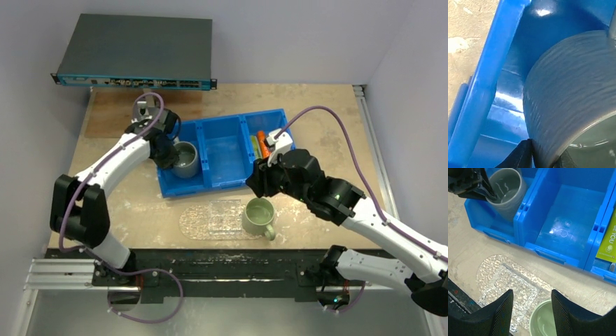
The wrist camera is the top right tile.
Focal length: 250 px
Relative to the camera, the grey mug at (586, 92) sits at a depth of 11.4 cm.
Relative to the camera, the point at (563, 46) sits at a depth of 14.7 cm.
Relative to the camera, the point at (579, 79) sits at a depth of 12.2 cm.
